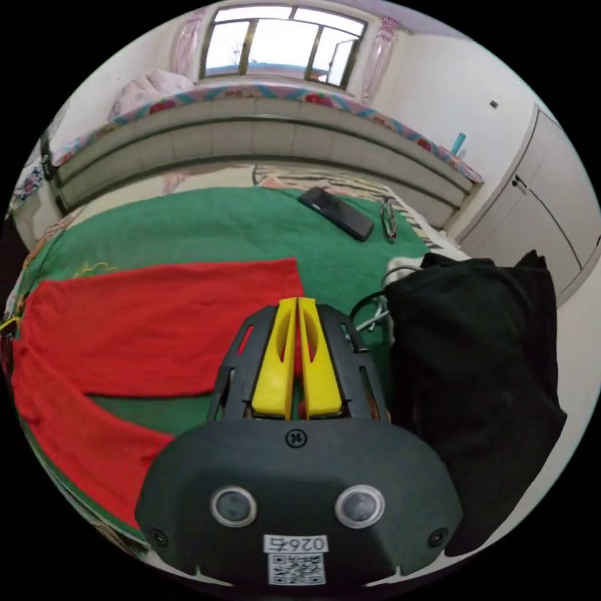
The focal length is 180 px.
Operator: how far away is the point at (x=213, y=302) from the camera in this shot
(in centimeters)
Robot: approx. 23.9 cm
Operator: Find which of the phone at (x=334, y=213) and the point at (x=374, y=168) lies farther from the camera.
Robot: the point at (x=374, y=168)
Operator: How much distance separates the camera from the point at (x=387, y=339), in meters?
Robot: approx. 0.269 m
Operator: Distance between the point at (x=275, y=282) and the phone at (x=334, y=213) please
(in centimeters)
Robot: approx. 25.1 cm
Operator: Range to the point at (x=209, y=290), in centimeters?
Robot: approx. 24.6 cm
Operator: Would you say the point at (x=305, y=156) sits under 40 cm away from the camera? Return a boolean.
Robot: false
